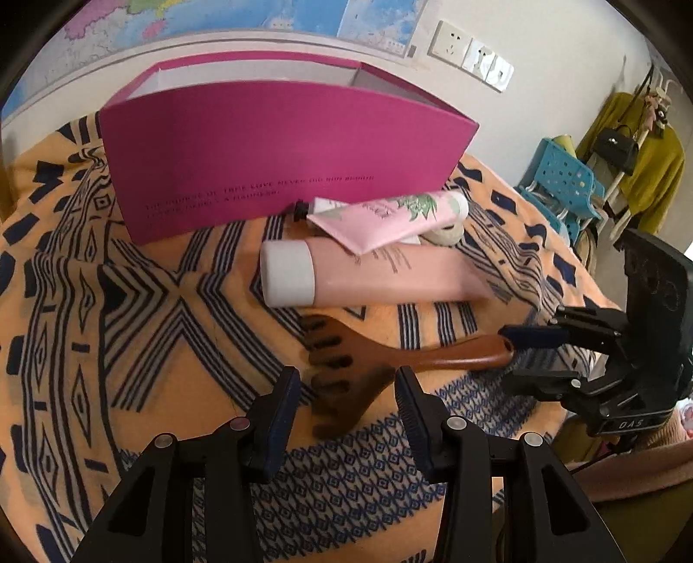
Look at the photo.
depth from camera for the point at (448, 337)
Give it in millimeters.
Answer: ~165 millimeters
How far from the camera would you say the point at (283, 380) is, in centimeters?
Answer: ~10 centimeters
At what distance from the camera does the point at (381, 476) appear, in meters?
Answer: ~0.11 meters
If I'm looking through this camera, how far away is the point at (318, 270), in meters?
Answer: ~0.13 meters
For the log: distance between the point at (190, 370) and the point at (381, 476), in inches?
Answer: ~4 inches
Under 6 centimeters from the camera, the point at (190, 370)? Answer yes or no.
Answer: no
